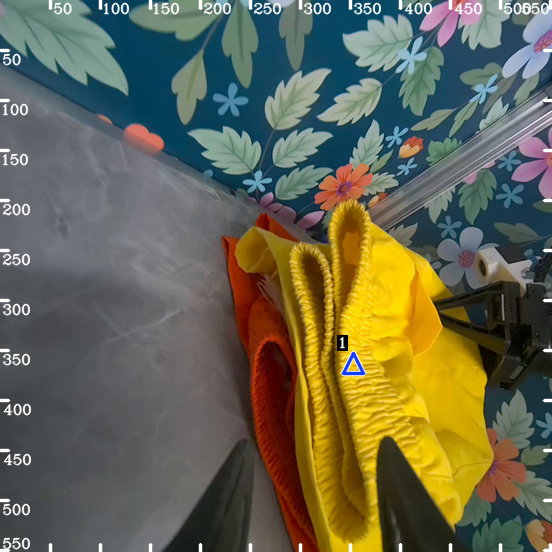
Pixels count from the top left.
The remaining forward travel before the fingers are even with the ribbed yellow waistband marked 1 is 7.6 cm.
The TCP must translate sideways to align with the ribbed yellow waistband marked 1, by 2.2 cm to the right.
